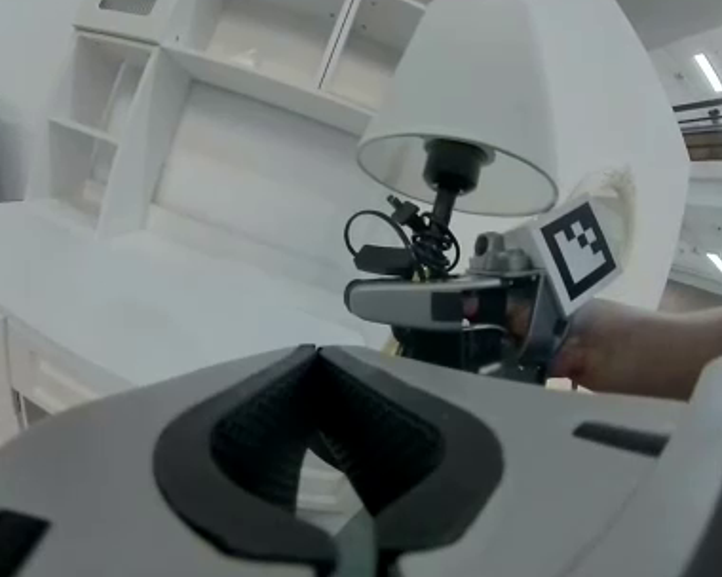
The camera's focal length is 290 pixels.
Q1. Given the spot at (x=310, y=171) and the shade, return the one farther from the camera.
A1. spot at (x=310, y=171)

